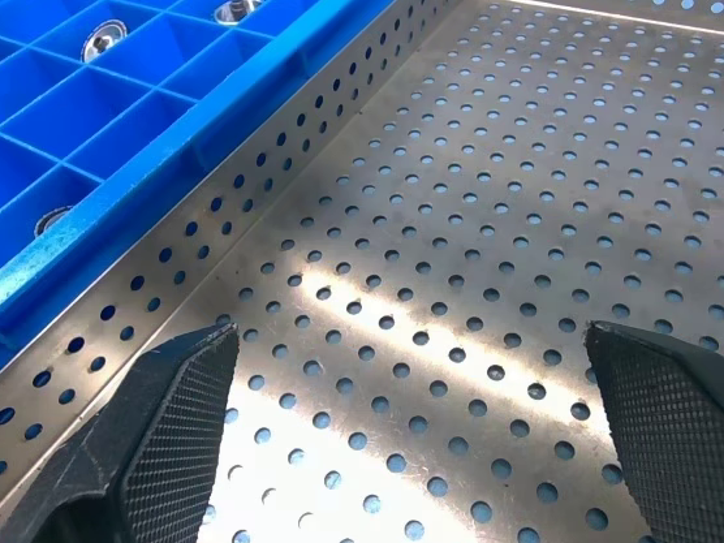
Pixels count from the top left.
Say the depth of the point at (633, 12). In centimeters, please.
36 cm
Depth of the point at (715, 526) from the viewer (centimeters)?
7 cm
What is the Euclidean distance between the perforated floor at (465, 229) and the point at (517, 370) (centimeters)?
8 cm
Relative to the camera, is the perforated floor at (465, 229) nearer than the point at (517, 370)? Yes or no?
No
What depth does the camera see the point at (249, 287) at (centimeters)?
24 cm
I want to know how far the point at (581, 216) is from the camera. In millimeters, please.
251 mm
